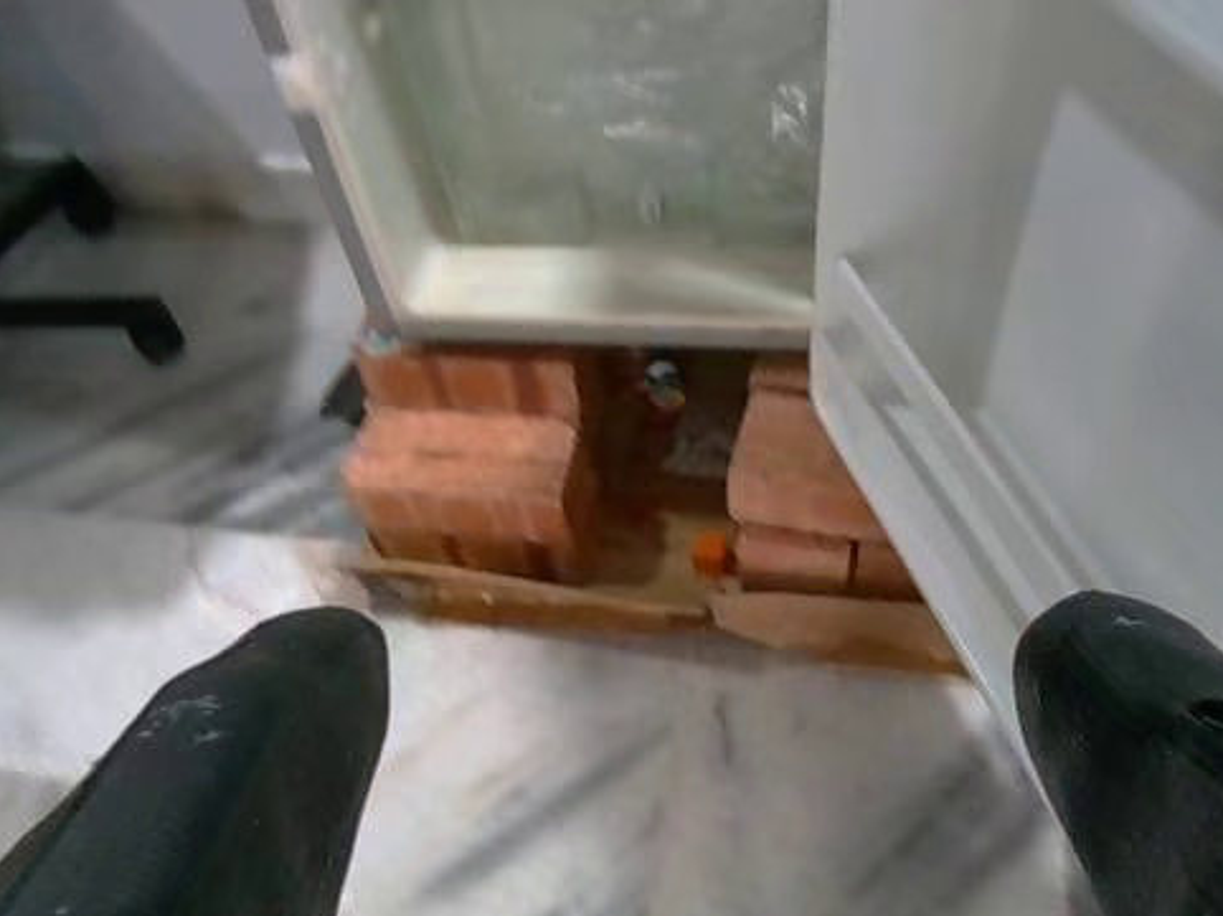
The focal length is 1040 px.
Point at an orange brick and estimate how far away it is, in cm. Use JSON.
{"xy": [777, 559], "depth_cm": 83.8}
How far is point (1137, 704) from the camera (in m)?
0.079
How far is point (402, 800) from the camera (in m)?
0.865
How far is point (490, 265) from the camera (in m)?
0.865
